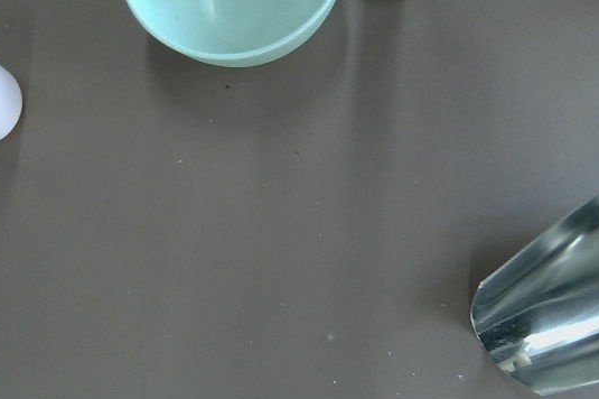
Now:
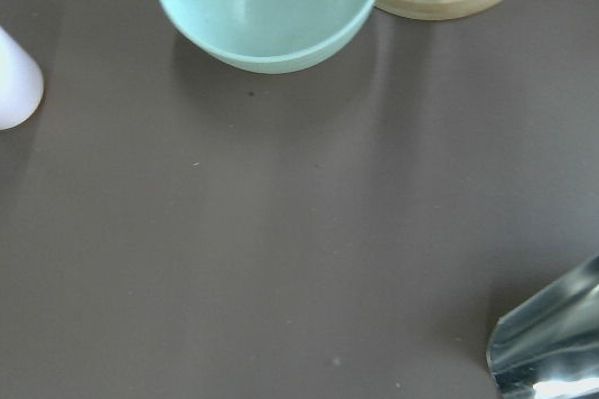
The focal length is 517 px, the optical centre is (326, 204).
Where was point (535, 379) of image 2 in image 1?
[517, 334]
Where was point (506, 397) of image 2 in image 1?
[492, 354]
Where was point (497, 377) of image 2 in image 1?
[481, 336]
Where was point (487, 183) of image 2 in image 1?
[462, 155]
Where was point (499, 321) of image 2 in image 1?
[481, 284]
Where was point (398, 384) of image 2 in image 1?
[390, 352]
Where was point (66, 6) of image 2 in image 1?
[37, 13]
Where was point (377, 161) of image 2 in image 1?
[355, 143]
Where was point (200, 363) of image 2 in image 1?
[205, 348]
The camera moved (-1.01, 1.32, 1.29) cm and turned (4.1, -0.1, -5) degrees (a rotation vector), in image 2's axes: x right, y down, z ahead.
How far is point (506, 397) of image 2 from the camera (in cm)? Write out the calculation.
In image 1: (492, 354)
Lens distortion: small
With the camera's turn undone = (492, 354) rotated by (-4.1, 0.1, 5) degrees = (481, 410)
Disparity in x = 481 - 506 = -25 px
Pixels from centre = 481 - 326 = 155 px
Depth = (focal length * move right - pixels from centre * move ahead) / disparity = (517 * (-1.01) - 155 * 1.29) / (-25) = (-522.17 - 199.95) / (-25) = -722.12 / (-25) = 28.9 cm
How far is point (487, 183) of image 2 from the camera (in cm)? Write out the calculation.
In image 1: (462, 155)
Lens distortion: small
With the camera's turn undone = (462, 155) rotated by (-4.1, 0.1, 5) degrees = (465, 204)
Disparity in x = 465 - 487 = -22 px
Pixels from centre = 465 - 326 = 139 px
Depth = (focal length * move right - pixels from centre * move ahead) / disparity = (517 * (-1.01) - 139 * 1.29) / (-22) = (-522.17 - 179.31) / (-22) = -701.48 / (-22) = 31.9 cm
